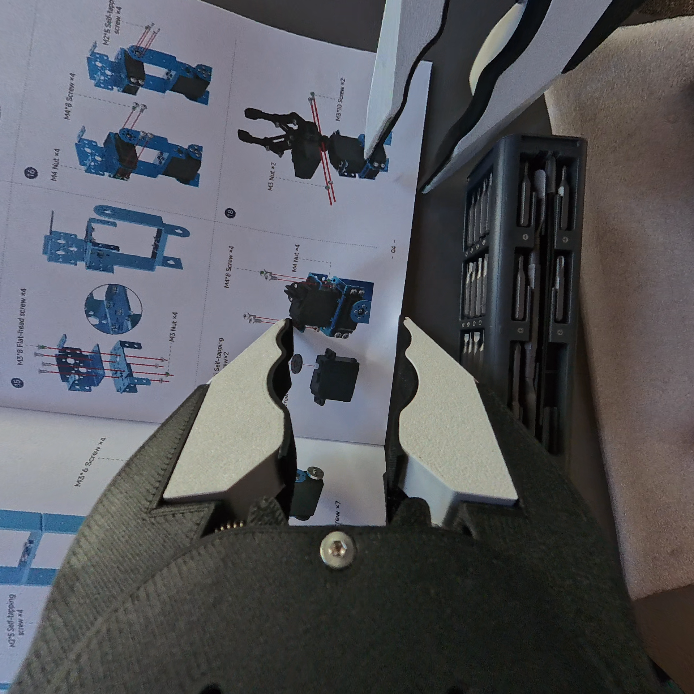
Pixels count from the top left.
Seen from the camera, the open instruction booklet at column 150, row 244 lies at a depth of 14.1 cm.
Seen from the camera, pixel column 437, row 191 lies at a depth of 15.9 cm.
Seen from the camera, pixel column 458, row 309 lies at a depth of 16.1 cm.
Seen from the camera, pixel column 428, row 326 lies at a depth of 16.0 cm.
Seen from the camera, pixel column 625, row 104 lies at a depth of 15.9 cm.
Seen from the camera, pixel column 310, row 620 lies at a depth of 4.3 cm.
